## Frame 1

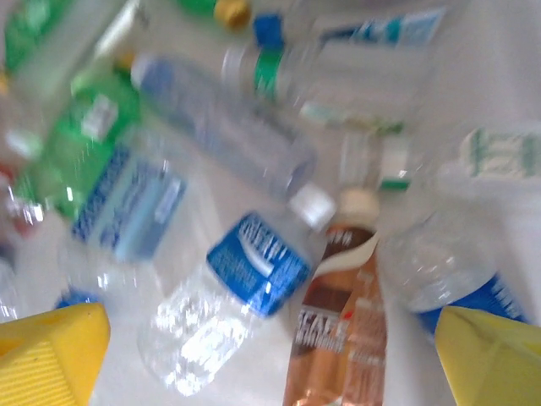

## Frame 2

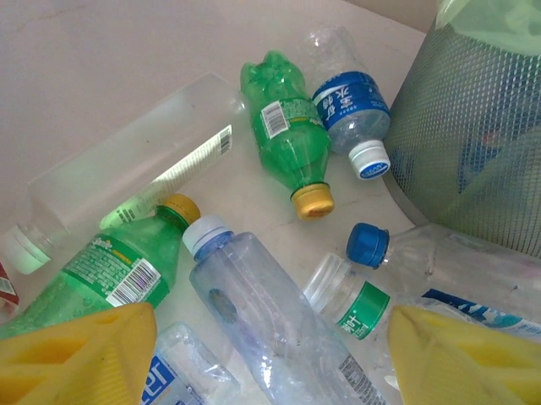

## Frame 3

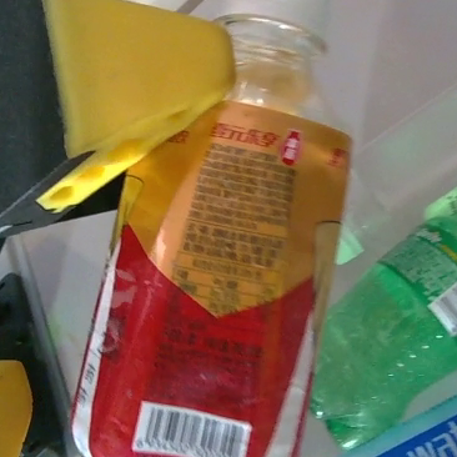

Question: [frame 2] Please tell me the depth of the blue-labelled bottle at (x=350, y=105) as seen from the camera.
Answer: The blue-labelled bottle at (x=350, y=105) sits 10.8 in from the camera.

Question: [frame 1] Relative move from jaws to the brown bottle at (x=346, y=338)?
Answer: To touch the brown bottle at (x=346, y=338), the robot must shift its gripper 1.7 in to the right, 3.3 in down and 2.7 in forward.

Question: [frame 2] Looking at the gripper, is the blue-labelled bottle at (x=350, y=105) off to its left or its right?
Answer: To bring the tool in line with the blue-labelled bottle at (x=350, y=105), nudge it right.

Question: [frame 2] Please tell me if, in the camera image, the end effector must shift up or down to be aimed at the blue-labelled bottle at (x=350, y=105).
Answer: In the gripper's camera frame, the direction toward the blue-labelled bottle at (x=350, y=105) is up.

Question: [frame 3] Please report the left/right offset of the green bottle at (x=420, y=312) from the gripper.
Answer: The TCP must translate sideways to align with the green bottle at (x=420, y=312), by 2.7 in to the right.

